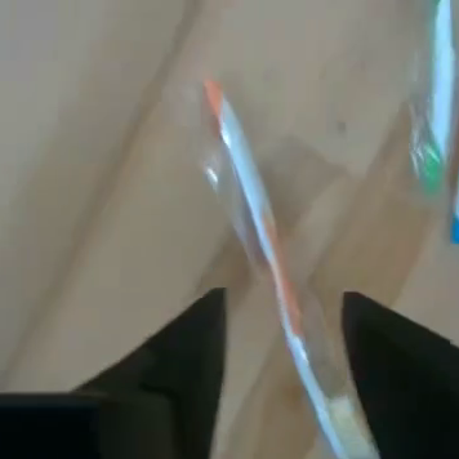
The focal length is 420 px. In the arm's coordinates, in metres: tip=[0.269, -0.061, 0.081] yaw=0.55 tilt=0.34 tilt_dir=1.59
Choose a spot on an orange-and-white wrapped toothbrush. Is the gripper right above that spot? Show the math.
Orange-and-white wrapped toothbrush: pixel (263, 237)
Spot straight below the gripper: (239, 267)
Gap right in the picture: about 0.011 m
Gap up in the picture: about 0.013 m
Picture right, in the arm's axes = (cos(yaw), sin(yaw)) = (cos(0.55), sin(0.55)) = (0.853, 0.523)
Picture up, in the arm's axes = (-sin(yaw), cos(yaw)) = (-0.523, 0.853)
Move = gap right * picture right + gap up * picture up = 0.011 * (0.853, 0.523) + 0.013 * (-0.523, 0.853) = (0.003, 0.017) m
Goal = tip + move = (0.269, -0.061) + (0.003, 0.017) = (0.272, -0.044) m
Distance to move = sqrt(0.003^2 + 0.017^2) = 0.017 m
Lined up (within 0.02 m)? 0.017 < 0.02, so yes
